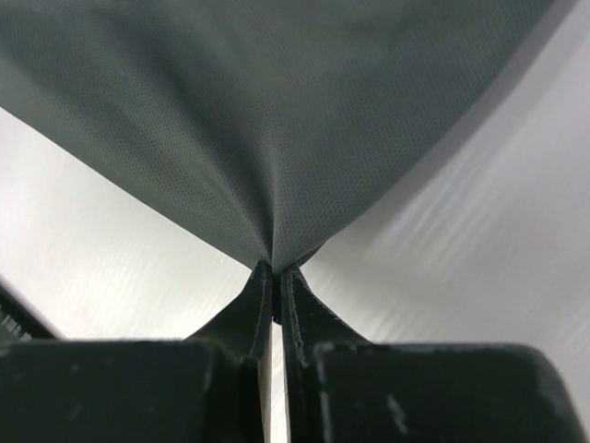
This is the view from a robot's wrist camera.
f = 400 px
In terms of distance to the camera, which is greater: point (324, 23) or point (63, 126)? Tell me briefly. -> It's point (63, 126).
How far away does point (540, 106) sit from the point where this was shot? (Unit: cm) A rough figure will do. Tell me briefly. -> Roughly 13 cm from the viewpoint.
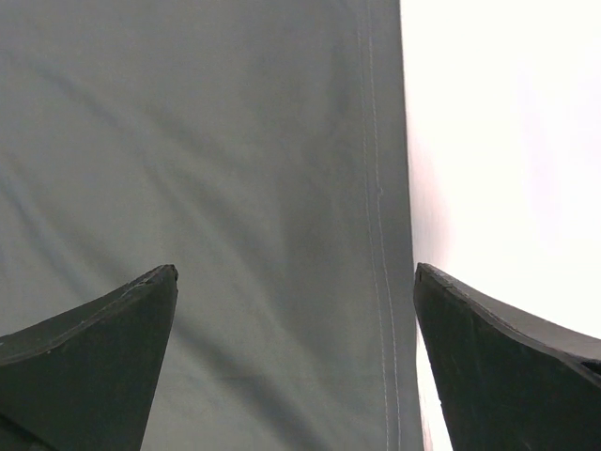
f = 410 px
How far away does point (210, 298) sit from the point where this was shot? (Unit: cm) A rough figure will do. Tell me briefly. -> Roughly 23 cm from the viewpoint.
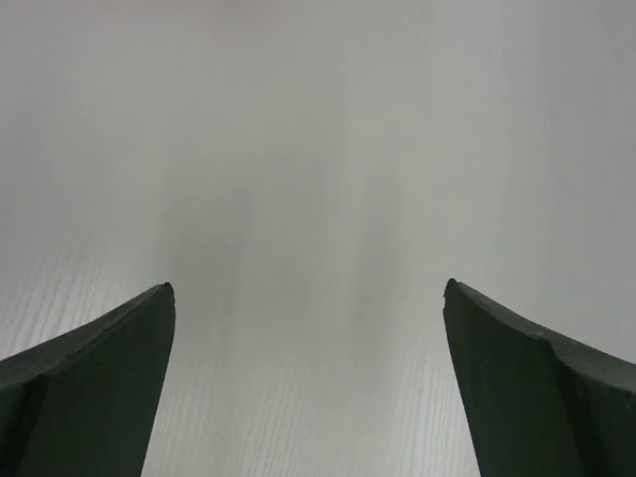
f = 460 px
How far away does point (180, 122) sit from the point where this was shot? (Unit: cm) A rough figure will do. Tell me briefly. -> Roughly 29 cm from the viewpoint.
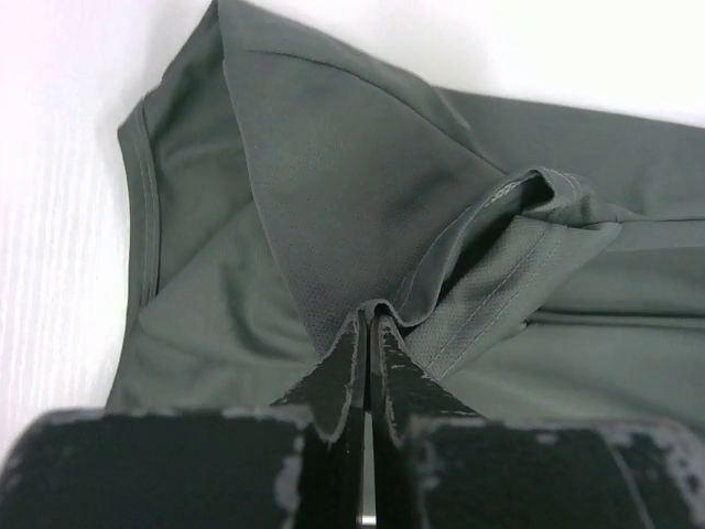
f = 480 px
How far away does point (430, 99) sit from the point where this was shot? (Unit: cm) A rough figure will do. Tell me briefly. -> Roughly 23 cm from the viewpoint.
